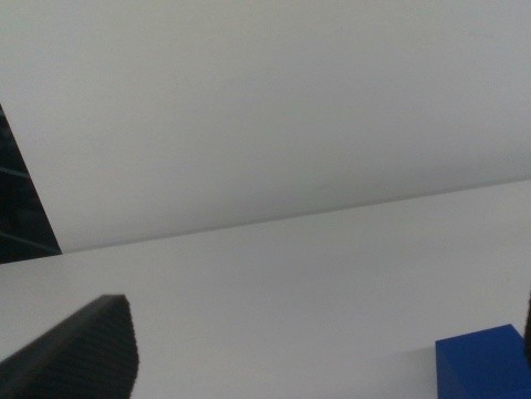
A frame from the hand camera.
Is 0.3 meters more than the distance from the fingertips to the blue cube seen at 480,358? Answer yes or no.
yes
